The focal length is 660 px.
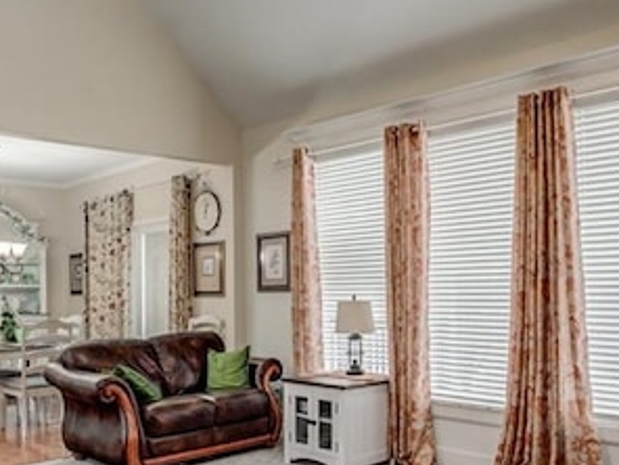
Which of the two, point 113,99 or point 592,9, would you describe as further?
point 113,99

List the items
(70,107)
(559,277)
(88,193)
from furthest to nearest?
(88,193) → (70,107) → (559,277)

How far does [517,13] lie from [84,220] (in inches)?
237

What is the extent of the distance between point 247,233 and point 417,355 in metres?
2.25

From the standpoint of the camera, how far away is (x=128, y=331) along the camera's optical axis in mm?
7602

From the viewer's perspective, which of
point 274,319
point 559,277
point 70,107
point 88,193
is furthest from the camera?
point 88,193

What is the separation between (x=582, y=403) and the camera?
3.99 metres

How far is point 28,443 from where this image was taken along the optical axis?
537cm

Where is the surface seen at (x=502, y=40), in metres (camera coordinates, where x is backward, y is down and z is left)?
(-4.59, -1.22, -1.23)

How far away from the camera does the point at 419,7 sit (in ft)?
15.3

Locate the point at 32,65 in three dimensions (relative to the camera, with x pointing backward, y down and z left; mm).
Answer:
(-4891, -1223, 2069)

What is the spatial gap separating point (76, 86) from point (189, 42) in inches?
44.5

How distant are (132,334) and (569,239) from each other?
5233mm

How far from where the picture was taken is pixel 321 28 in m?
5.15

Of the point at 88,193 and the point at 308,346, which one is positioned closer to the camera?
the point at 308,346

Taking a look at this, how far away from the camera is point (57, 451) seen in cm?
508

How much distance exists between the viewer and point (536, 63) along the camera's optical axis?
4.46m

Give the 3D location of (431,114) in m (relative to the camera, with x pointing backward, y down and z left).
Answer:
(-4.97, -0.82, -0.85)

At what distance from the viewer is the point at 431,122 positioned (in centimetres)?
496

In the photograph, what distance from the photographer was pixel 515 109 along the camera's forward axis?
14.9ft

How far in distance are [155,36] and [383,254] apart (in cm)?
270

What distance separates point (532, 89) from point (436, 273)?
1.36 metres

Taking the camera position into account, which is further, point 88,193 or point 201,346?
point 88,193
